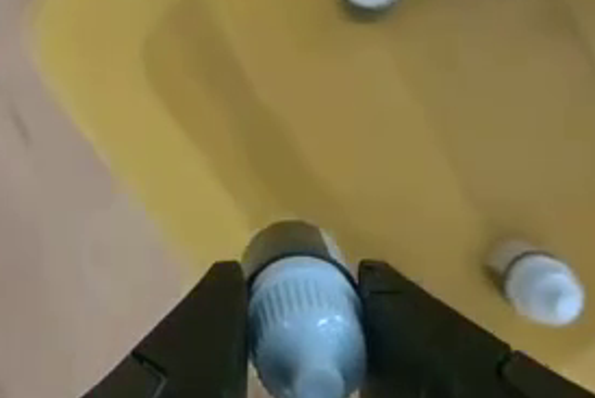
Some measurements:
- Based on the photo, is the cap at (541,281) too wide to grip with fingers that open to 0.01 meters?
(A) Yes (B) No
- (A) Yes
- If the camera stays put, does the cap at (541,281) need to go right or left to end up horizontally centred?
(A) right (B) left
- (B) left
